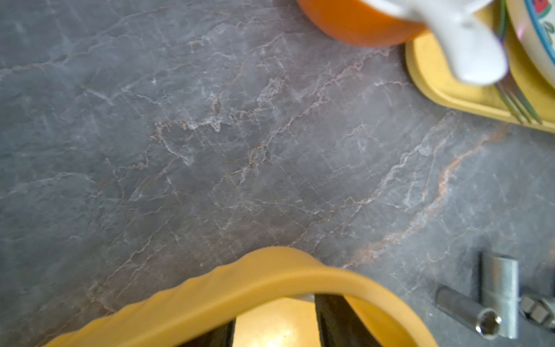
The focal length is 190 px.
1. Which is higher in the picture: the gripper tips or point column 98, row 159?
point column 98, row 159
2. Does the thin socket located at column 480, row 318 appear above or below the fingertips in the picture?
below
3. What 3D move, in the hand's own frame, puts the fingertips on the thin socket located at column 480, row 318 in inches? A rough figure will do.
5in to the right, 1in down, 0in forward
